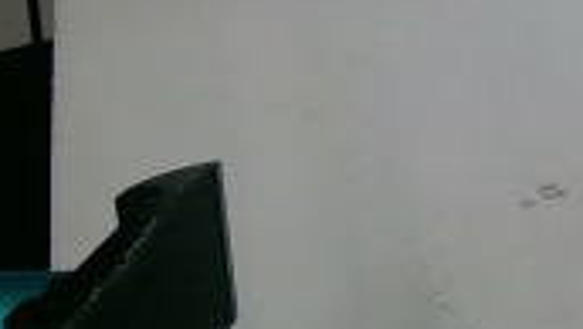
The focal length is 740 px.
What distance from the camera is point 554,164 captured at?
24.5 cm

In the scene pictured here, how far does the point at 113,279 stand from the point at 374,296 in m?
0.16

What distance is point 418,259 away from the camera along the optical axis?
234 millimetres

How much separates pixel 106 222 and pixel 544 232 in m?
0.14

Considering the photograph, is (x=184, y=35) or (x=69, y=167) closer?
(x=69, y=167)

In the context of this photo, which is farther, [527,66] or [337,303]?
[527,66]

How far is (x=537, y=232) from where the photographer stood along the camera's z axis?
232 mm

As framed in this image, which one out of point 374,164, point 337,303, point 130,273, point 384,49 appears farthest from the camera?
point 384,49

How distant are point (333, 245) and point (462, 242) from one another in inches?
1.64

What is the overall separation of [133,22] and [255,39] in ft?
0.17

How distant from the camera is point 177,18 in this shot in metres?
0.31

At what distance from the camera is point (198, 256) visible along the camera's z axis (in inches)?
3.72

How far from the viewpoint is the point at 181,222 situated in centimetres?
9.0

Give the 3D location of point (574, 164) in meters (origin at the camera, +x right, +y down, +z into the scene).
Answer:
(0.098, 0.000, 0.244)

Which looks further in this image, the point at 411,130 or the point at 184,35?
the point at 184,35

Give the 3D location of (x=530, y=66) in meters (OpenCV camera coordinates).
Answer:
(0.091, -0.038, 0.270)

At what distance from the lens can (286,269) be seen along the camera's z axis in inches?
9.44

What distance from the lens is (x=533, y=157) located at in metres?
0.25

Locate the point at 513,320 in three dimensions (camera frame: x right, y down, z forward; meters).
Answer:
(0.068, 0.048, 0.218)

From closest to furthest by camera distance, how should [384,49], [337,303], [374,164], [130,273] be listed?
[130,273] < [337,303] < [374,164] < [384,49]

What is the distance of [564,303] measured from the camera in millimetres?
218

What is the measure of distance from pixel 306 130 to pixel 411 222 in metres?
0.05

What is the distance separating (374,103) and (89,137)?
0.333 ft
